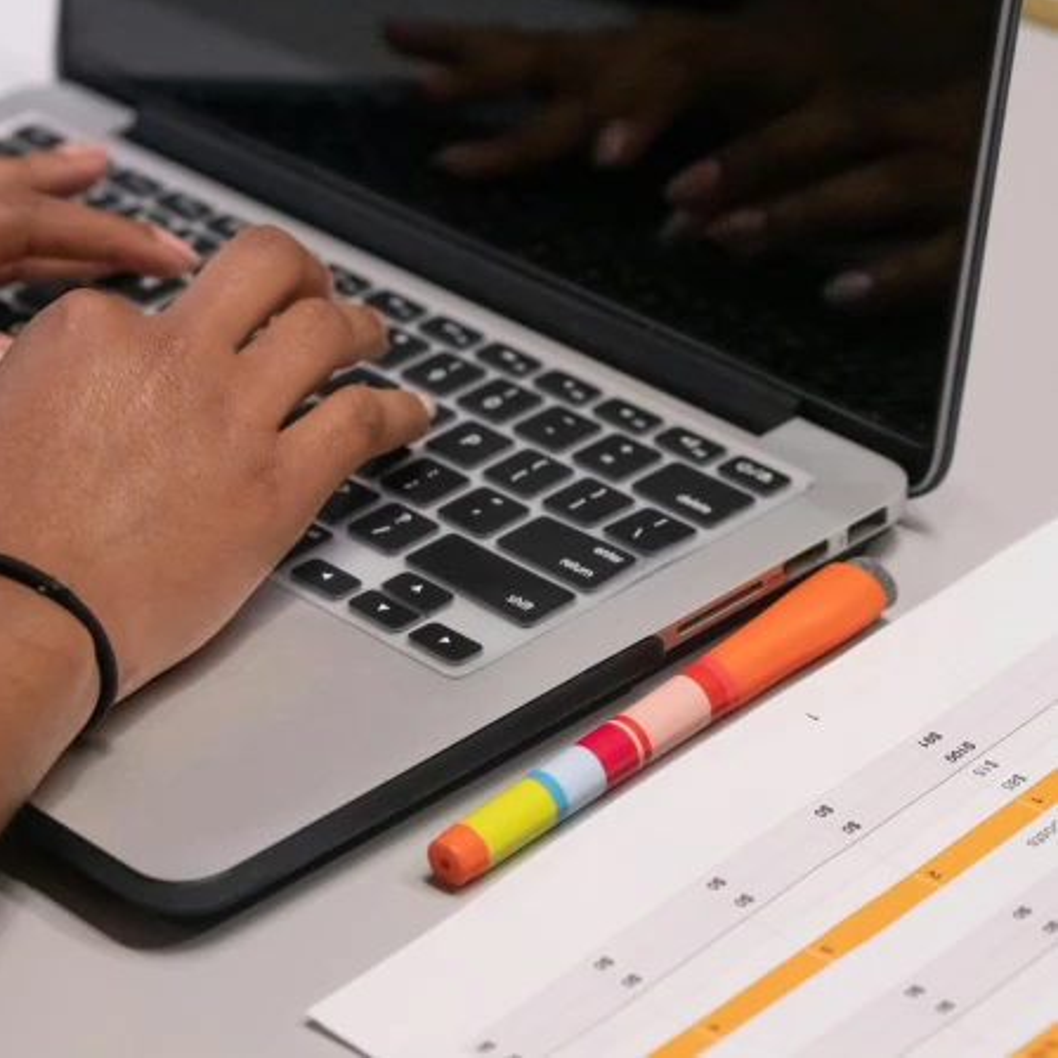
**Question:** Depth to the laptop keyboard near (478, 471), please. Round it. Tell me briefly.
**Answer:** The laptop keyboard near (478, 471) lies at roughly 85 cm from the camera.

**Question:** Let me know the depth of the keyboard key near (492, 579). Round it. Tell me briefly.
**Answer:** The camera is separated from the keyboard key near (492, 579) by 81 cm.

**Question:** Is the pen cap near (806, 624) in excess of 40 cm from the lens?
**Answer:** yes

**Question:** Need depth of the black elastic bracelet near (20, 579) from the camera. Round it. Tell me briefly.
**Answer:** From the lens, the black elastic bracelet near (20, 579) is about 76 cm away.

**Question:** Depth of pixel (265, 612) from the viewer? Round it. Tell me briefly.
**Answer:** In this image, the depth of pixel (265, 612) is roughly 81 cm.

